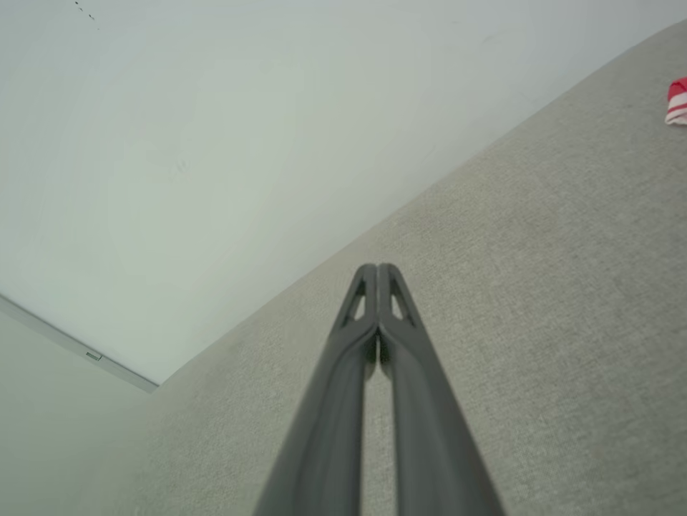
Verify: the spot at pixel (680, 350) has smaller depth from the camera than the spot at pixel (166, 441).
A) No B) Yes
B) Yes
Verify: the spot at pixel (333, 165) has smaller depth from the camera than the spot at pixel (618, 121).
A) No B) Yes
A) No
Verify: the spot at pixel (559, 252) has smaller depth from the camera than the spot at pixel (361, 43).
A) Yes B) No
A) Yes
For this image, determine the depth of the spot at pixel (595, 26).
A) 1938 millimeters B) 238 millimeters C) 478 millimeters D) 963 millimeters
C) 478 millimeters
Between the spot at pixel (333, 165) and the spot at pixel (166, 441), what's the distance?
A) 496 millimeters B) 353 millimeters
A) 496 millimeters
